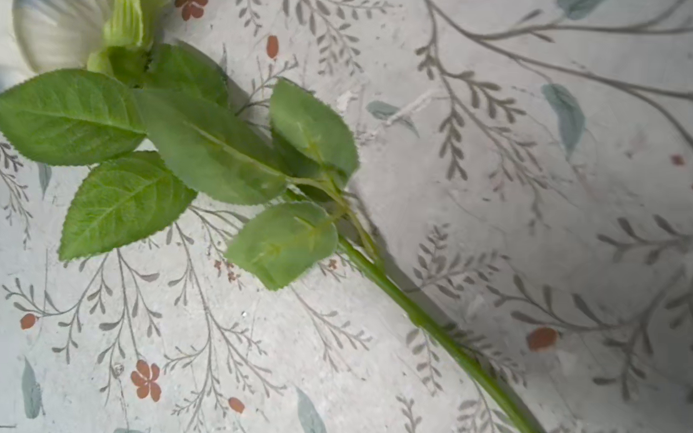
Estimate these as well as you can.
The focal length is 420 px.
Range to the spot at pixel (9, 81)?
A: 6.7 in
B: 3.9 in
A
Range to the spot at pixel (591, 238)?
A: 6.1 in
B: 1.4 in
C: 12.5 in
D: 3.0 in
A
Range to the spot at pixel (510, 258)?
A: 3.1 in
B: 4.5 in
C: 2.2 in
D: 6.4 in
D
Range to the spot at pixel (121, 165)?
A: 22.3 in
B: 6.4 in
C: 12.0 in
B
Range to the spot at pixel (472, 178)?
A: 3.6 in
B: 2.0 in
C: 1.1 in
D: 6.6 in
D
